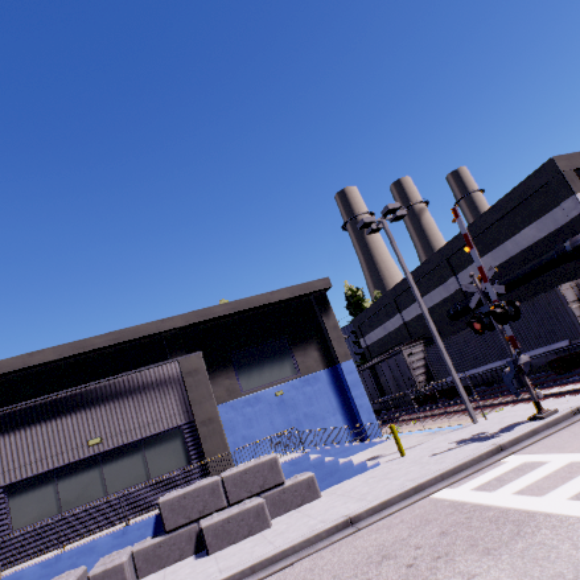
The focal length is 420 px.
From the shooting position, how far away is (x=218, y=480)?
13.5 meters

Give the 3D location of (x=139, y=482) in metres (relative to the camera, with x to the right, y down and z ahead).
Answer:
(-5.49, 7.10, 15.42)

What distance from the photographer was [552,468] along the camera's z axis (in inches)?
367

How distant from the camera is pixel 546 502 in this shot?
764cm

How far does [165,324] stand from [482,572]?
21533 mm

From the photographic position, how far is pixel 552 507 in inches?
288

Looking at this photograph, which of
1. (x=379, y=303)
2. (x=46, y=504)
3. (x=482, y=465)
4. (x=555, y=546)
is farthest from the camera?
(x=379, y=303)

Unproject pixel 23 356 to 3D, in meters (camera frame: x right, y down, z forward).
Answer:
(-14.16, 3.59, 22.56)

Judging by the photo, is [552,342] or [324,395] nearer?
[552,342]

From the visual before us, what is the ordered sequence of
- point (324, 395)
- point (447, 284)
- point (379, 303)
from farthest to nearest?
point (379, 303), point (447, 284), point (324, 395)

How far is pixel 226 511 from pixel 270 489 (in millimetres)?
1724

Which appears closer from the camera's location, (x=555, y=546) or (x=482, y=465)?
(x=555, y=546)

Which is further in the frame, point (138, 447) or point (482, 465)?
point (138, 447)

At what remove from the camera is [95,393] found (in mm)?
16069

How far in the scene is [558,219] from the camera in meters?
24.0

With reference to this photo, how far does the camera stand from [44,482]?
48.4 ft

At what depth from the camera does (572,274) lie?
23917 mm

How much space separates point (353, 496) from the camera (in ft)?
41.1

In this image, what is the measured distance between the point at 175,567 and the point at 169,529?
106 cm

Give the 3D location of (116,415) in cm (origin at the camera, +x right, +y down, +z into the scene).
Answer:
(-652, 479, 1597)

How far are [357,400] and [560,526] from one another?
66.4ft

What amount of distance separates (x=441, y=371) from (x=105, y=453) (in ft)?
72.8

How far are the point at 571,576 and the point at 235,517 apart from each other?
9314 mm
